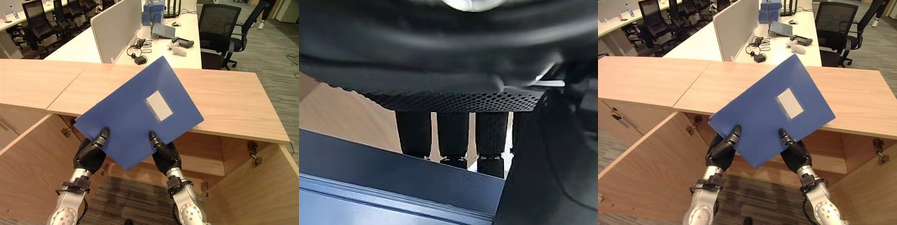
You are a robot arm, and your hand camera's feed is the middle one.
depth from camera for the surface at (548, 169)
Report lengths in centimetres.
It's about 5.8 centimetres away.
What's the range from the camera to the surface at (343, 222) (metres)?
Looks like 0.097 metres.
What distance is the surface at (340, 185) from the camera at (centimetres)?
I'd say 9.0 centimetres.
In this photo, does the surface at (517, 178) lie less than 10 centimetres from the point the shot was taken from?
yes
